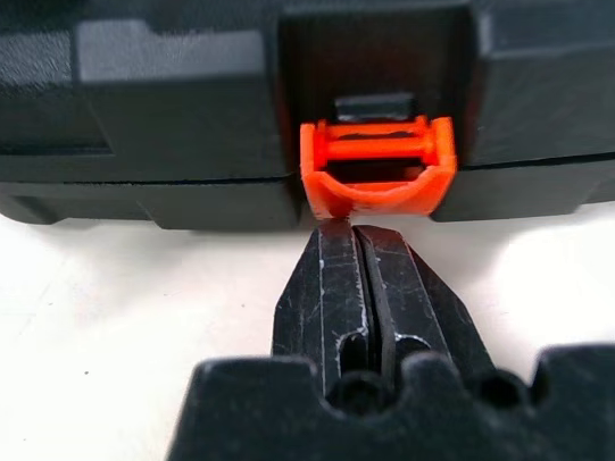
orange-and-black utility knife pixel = Orange-and-black utility knife not visible.
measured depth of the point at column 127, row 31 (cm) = 7.8
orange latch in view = Yep.
